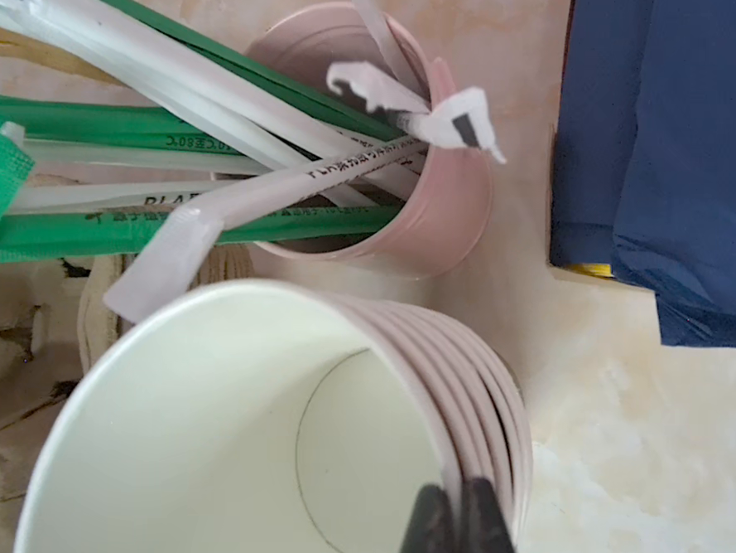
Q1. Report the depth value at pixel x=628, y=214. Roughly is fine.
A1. ~20 centimetres

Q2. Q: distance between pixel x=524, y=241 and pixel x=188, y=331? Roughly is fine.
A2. ~20 centimetres

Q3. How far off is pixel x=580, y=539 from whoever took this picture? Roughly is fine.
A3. ~27 centimetres

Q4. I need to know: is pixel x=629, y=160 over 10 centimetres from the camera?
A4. yes

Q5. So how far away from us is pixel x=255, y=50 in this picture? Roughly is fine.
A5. ~23 centimetres

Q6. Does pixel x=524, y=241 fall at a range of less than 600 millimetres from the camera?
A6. yes

